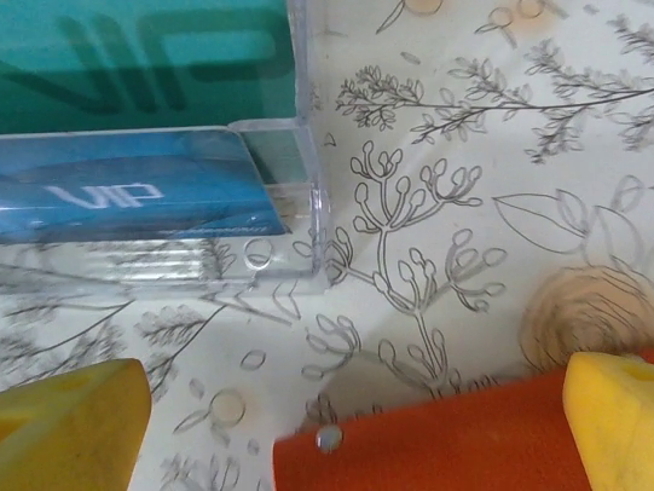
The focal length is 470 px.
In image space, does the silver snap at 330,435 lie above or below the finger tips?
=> In the image, the silver snap at 330,435 is below the finger tips.
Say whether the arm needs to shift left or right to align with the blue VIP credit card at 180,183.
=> My answer: left.
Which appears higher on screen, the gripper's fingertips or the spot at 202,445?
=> The gripper's fingertips are higher in the picture.
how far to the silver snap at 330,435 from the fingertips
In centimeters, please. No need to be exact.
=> About 3 centimeters.
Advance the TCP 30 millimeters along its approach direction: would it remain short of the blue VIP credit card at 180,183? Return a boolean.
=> false
